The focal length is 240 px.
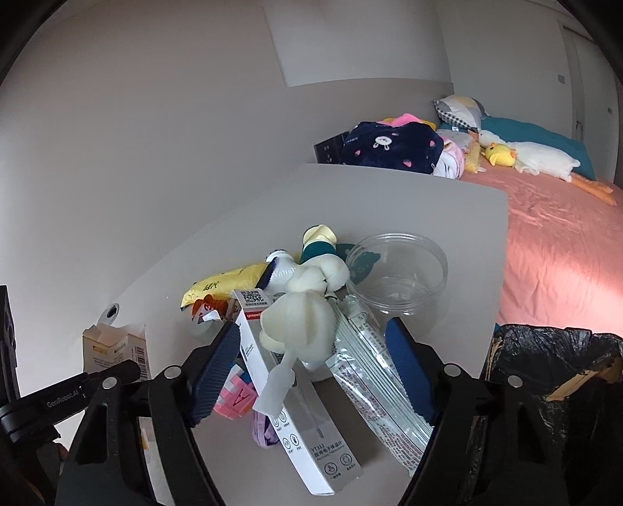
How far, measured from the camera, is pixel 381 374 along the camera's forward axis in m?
0.114

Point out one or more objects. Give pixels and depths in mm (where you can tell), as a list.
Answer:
- bin [557,389]
- thermometer box [295,393]: 130 mm

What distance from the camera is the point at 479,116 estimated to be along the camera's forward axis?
1244 millimetres

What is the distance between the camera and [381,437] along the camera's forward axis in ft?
0.357

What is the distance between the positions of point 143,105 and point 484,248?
56.4cm

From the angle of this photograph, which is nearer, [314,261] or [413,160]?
[314,261]

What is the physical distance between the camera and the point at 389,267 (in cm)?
25.2

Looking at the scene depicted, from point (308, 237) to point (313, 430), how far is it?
18.8 cm

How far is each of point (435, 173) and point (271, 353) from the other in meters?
0.703

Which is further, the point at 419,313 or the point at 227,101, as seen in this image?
the point at 227,101

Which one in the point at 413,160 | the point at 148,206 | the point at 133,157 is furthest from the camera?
the point at 413,160

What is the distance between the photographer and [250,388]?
156 millimetres

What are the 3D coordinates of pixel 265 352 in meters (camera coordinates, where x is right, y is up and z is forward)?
(-0.031, -0.060, 0.146)

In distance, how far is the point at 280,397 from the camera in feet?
0.365

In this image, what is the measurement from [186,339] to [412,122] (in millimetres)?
699

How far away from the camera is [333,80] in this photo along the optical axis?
0.572 meters

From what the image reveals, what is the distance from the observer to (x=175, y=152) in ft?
1.154

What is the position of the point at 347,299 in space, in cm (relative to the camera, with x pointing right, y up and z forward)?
(2.3, -2.4, 15.3)
